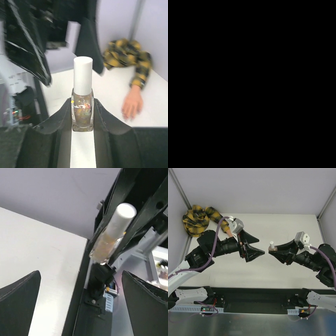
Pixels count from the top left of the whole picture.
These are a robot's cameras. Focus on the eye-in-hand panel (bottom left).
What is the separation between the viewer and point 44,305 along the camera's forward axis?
0.541m

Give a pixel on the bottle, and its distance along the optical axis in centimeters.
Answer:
[113,235], 14.5 centimeters

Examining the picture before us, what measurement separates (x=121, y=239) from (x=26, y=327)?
0.112 meters

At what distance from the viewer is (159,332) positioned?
77 mm

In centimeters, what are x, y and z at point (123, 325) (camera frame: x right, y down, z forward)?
(15.0, 27.6, 58.0)

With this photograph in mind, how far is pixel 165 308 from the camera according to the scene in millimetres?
72

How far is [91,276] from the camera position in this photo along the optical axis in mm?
622

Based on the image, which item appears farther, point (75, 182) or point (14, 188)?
point (14, 188)

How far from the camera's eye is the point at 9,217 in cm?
76.0

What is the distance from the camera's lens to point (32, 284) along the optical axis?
0.416 feet

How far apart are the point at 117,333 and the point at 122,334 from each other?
1.9cm

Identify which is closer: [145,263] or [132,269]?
[132,269]

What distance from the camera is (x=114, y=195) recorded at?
0.588 ft

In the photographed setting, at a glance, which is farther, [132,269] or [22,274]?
[132,269]

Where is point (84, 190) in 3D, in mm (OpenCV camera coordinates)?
(1, -274, 707)

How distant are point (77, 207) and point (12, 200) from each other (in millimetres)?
348

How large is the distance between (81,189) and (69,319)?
1.775ft

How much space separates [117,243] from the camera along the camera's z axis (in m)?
0.152
